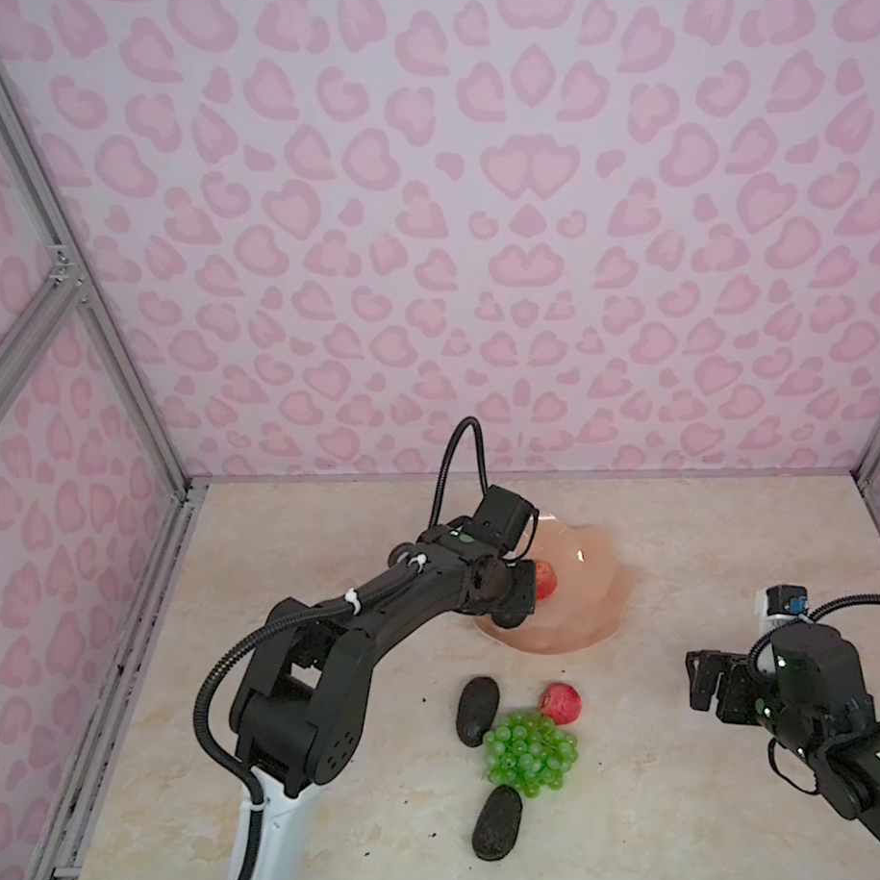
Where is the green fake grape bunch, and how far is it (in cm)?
(527, 752), 86.0 cm
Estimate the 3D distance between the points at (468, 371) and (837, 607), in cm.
64.6
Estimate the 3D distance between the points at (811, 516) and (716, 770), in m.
0.497
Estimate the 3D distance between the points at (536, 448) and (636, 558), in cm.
26.0
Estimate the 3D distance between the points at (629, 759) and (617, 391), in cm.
56.3
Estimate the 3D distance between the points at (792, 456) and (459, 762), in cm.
78.4
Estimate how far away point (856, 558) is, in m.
1.129
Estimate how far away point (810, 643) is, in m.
0.615
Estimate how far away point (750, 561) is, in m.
1.124
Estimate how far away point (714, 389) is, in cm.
114.0
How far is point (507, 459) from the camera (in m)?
1.246
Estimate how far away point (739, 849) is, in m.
0.848
